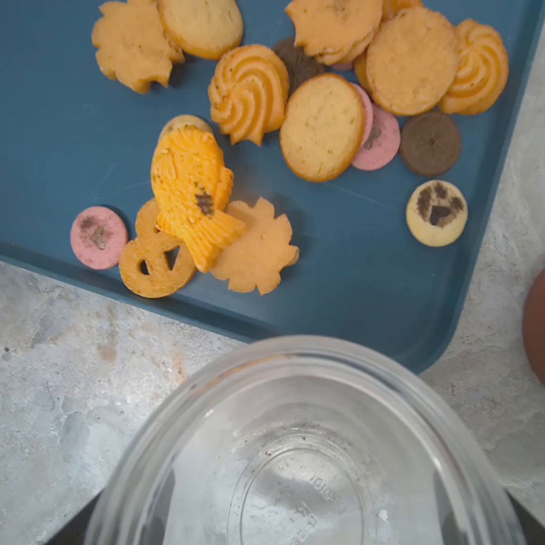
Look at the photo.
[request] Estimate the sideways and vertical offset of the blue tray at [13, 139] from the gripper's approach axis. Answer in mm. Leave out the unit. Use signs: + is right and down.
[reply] (-160, -82)
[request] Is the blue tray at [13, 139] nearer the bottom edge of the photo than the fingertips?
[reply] no
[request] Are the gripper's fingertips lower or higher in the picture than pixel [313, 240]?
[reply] lower
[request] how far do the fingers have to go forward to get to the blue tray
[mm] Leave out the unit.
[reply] 121
